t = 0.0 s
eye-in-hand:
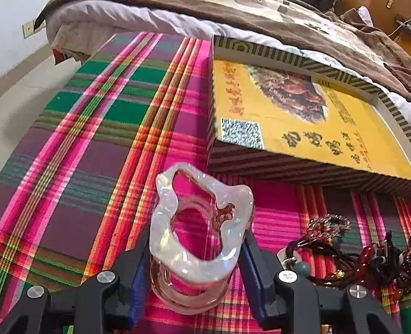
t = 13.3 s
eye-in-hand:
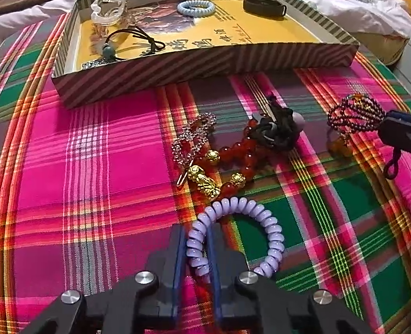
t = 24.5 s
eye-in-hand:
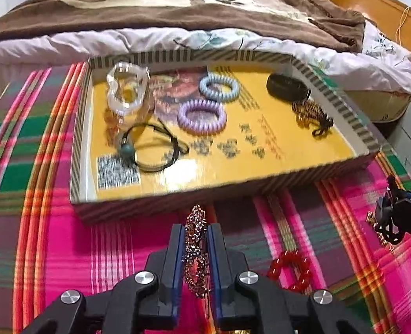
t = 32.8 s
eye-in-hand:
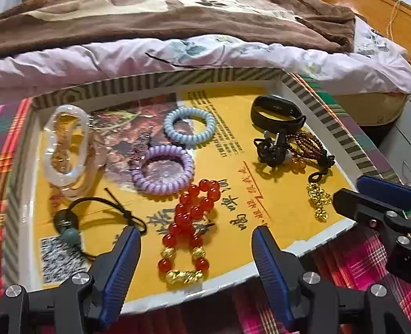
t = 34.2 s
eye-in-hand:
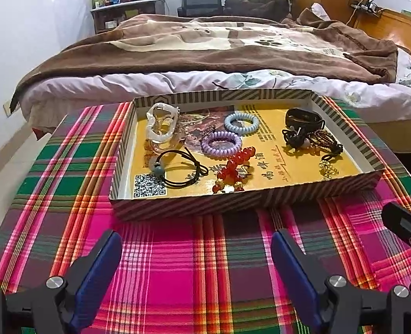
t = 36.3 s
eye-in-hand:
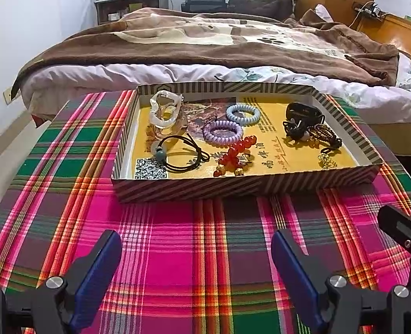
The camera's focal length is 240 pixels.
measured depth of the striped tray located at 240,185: 23.6 centimetres
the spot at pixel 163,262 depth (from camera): 19.3 centimetres
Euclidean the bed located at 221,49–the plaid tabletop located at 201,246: 79.6 centimetres
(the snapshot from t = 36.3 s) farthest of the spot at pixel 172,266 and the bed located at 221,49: the bed located at 221,49
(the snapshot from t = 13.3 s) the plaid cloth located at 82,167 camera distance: 14.8 centimetres
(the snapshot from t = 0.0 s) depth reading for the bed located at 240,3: 86.1 centimetres
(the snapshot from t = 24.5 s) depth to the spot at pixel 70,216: 17.4 centimetres
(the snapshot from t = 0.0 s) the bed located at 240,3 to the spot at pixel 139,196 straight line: 102.7 centimetres
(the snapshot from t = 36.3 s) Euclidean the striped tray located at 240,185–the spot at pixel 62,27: 212.8 centimetres
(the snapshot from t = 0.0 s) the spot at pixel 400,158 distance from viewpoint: 26.8 centimetres
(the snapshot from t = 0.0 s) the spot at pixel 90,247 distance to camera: 13.2 centimetres
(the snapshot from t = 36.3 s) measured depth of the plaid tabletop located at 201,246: 20.8 centimetres
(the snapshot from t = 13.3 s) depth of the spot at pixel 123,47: 22.5 centimetres
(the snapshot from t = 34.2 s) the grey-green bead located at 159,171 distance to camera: 27.8 centimetres
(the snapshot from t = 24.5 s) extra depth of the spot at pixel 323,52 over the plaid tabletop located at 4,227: 53.7 centimetres
